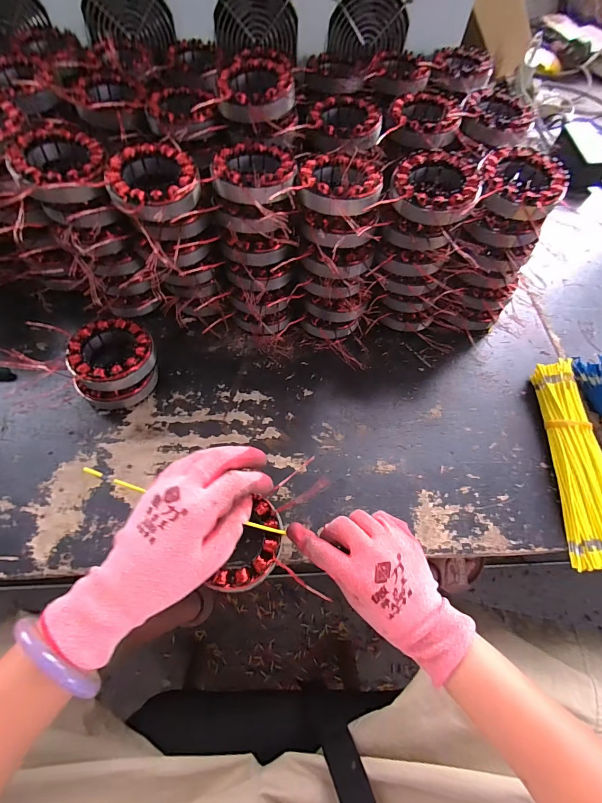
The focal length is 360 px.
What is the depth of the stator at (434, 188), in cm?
37.4
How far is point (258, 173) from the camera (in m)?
0.36
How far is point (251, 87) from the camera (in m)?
0.39
